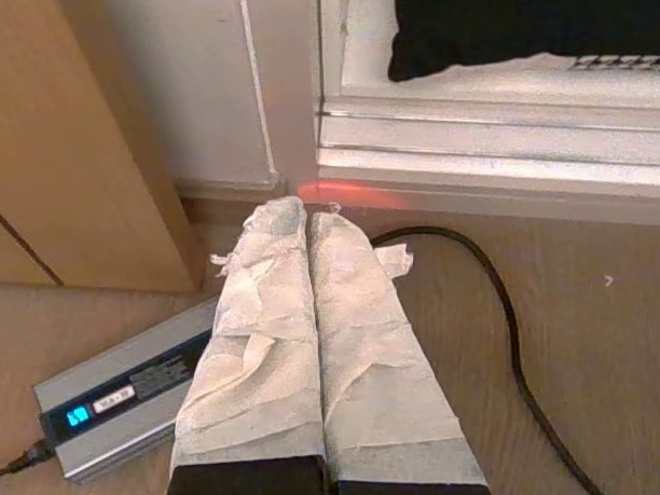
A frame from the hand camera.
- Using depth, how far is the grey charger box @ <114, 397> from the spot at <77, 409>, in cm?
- approximately 4.0 centimetres
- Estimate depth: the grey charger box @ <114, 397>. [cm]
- approximately 68.0 centimetres
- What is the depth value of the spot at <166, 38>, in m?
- approximately 0.572 metres
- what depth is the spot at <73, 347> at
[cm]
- approximately 75.6 centimetres
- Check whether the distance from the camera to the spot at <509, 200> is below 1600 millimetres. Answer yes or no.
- yes
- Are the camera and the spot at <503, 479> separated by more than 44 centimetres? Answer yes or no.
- yes
